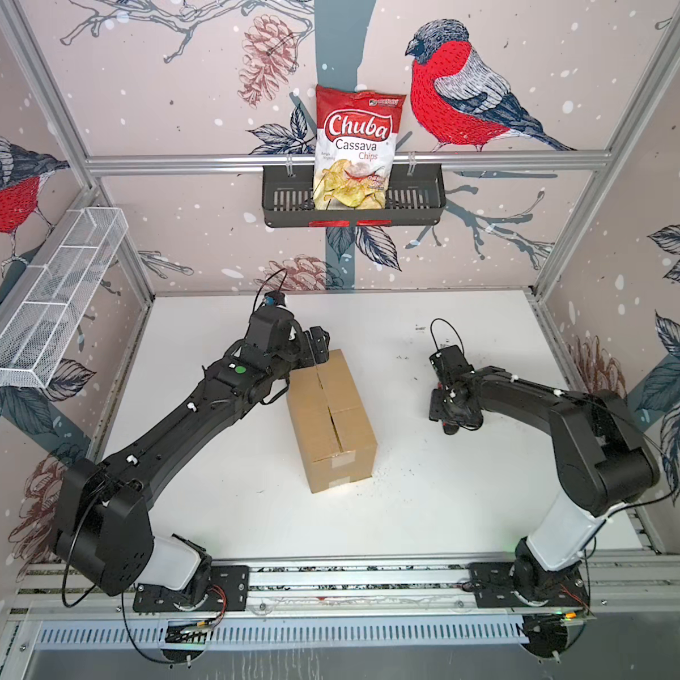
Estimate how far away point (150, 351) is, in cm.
112.6
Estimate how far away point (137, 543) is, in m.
0.43
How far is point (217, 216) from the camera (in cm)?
108.6
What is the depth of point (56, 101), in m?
0.83
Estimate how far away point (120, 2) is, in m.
0.75
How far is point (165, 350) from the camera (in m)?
1.11
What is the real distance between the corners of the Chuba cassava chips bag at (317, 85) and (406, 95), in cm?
18.5
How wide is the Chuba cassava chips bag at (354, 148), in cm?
16.8
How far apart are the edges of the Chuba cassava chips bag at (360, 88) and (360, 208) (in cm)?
23.5
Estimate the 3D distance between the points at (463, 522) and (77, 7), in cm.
120.1
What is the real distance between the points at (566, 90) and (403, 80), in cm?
33.7
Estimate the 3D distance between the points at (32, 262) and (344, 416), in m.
0.67
